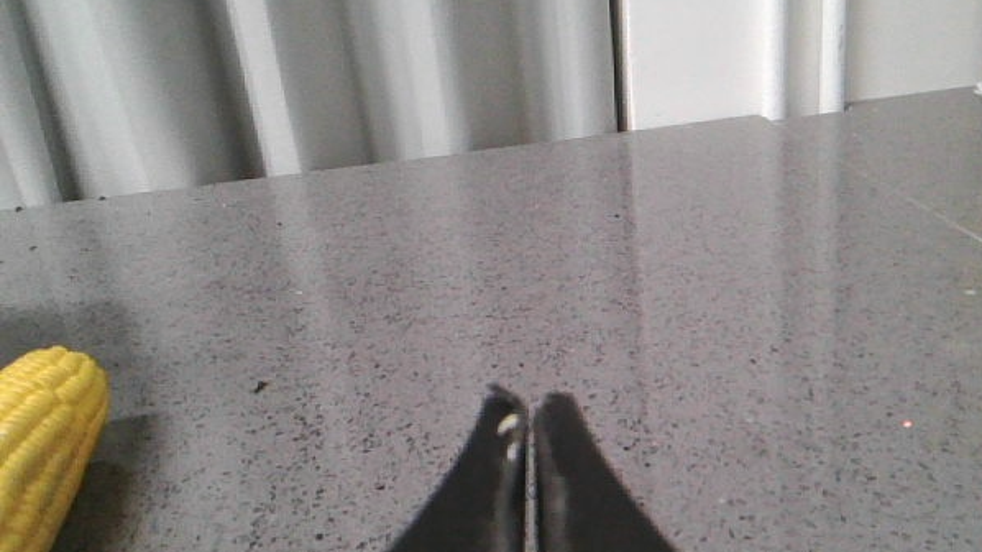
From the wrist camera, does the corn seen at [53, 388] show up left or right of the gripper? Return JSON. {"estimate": "left"}
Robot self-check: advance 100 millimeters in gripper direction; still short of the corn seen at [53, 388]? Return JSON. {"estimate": true}
